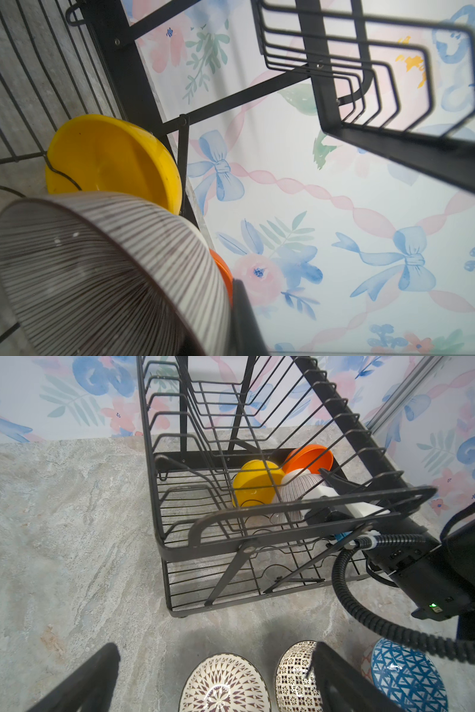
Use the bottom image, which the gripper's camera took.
Q1. On which side, left or right, of the fingers is the lattice bowl at (223,685)?
A1. Right.

Q2. How far forward is the lattice bowl at (223,685), measured from the fingertips along where the gripper points? Roughly is fine. Spell it out.
A2. Eleven centimetres.

Q3. Does the hand have to go higher or lower in its camera image to point at the lattice bowl at (223,685)?
A3. Down.

